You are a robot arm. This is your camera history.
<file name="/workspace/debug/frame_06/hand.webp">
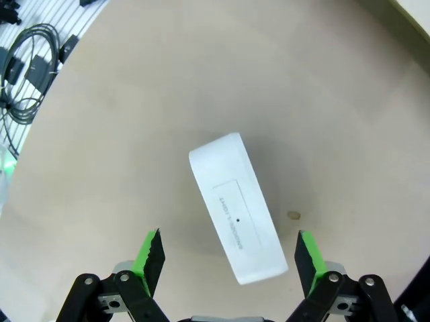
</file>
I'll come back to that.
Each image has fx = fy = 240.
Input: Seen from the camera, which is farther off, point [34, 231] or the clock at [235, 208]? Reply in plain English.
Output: Point [34, 231], I'd say.
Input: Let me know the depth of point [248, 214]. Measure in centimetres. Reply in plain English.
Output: It's about 19.4 cm away.
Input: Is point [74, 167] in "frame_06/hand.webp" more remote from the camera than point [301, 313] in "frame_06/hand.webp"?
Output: Yes
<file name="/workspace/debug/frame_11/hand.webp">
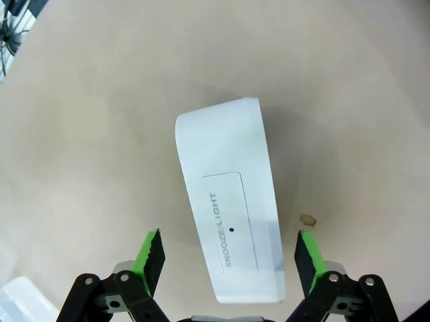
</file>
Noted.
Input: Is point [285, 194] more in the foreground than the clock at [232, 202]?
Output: No
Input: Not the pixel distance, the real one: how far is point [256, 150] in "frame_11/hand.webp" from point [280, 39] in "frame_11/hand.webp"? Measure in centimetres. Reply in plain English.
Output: I'd say 10.7 cm.
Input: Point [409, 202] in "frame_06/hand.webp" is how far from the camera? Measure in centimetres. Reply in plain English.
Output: 24.9 cm or so.
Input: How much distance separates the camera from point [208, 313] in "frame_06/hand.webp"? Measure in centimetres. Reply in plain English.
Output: Maybe 28.0 cm.
